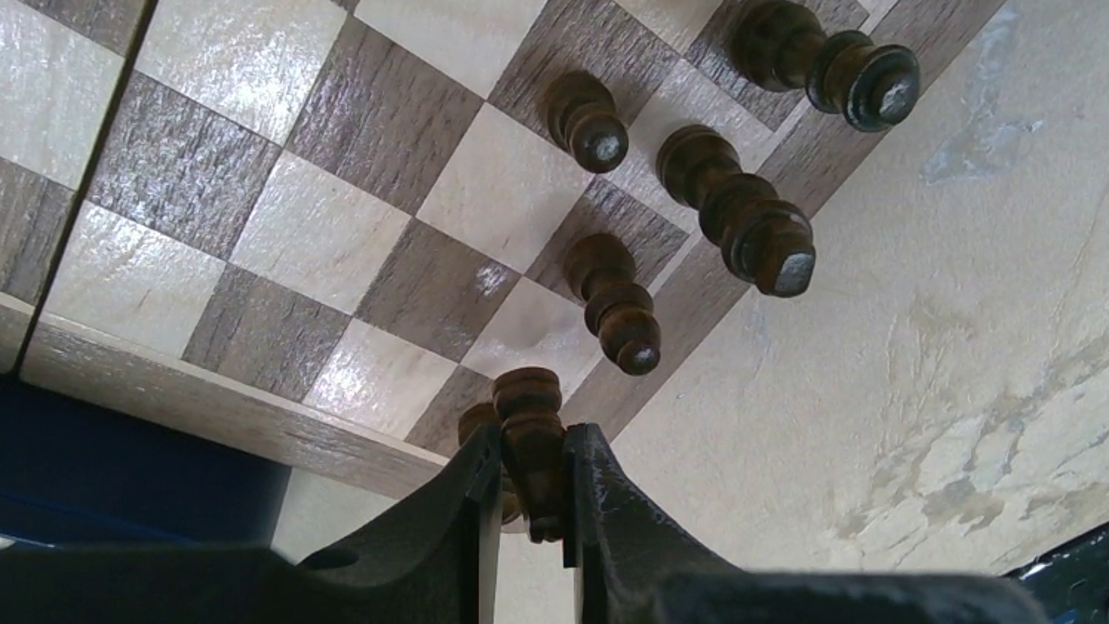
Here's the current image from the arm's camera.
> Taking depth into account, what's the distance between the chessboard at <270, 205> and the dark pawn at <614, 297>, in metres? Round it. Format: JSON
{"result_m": 0.08}
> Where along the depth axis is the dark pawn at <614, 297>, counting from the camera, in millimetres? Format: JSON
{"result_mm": 135}
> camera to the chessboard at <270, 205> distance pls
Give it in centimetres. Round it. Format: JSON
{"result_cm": 14}
